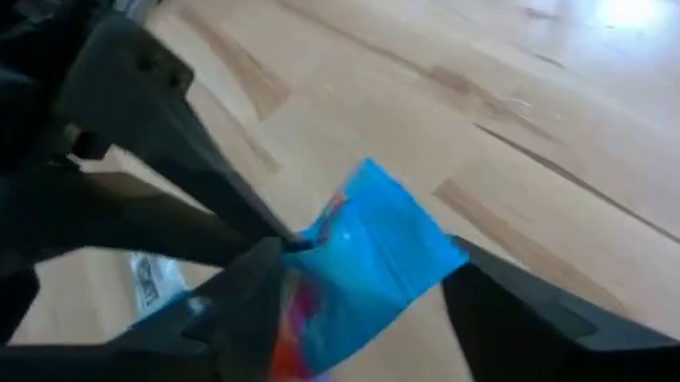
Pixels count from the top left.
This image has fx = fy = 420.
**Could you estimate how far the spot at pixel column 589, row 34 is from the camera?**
It's 22.8 cm away.

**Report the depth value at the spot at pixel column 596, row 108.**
I'd say 20.2 cm.

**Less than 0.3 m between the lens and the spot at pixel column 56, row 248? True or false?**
true

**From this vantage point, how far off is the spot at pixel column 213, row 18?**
39.6 cm or so.

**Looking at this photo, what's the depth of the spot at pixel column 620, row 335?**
Looks like 6.2 cm.

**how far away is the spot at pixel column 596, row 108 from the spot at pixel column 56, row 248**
I get 22.4 cm.

